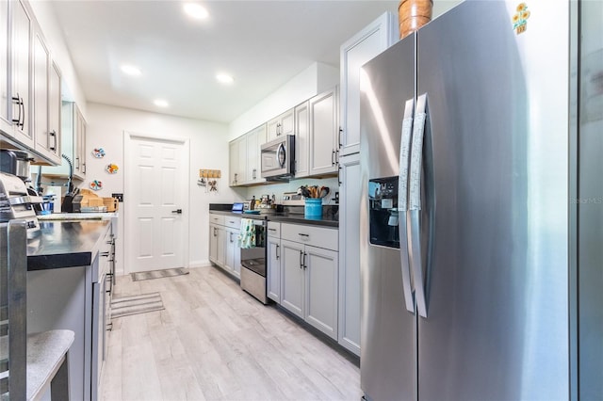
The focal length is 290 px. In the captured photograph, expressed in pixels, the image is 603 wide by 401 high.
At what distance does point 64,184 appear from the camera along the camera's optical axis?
352cm

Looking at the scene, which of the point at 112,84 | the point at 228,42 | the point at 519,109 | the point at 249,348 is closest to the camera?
the point at 519,109

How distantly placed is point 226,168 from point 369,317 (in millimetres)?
4140

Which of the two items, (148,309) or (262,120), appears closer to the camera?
(148,309)

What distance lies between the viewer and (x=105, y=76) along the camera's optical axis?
325 cm

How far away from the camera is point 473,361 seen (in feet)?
3.20

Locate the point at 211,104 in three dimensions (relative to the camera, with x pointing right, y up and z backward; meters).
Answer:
(-1.28, 1.38, -4.13)

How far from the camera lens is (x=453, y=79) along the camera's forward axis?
104cm

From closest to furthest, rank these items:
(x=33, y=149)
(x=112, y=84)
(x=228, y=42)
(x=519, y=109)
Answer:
(x=519, y=109) → (x=33, y=149) → (x=228, y=42) → (x=112, y=84)

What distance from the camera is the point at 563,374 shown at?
31.3 inches

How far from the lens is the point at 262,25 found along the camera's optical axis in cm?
233

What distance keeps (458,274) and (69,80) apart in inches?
141

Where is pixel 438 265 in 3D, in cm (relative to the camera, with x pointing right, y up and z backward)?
(51, -25, -108)

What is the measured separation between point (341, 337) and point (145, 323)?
1751mm

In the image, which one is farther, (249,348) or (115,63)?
(115,63)

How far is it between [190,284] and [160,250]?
1161 mm

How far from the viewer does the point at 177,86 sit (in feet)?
11.5

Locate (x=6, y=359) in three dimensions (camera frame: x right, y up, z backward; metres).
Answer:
(-0.60, -0.32, -0.59)

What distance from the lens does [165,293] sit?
134 inches

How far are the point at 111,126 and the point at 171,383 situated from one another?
383cm

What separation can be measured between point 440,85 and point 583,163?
51cm

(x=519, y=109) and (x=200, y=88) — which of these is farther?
(x=200, y=88)

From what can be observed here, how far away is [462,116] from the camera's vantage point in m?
1.01
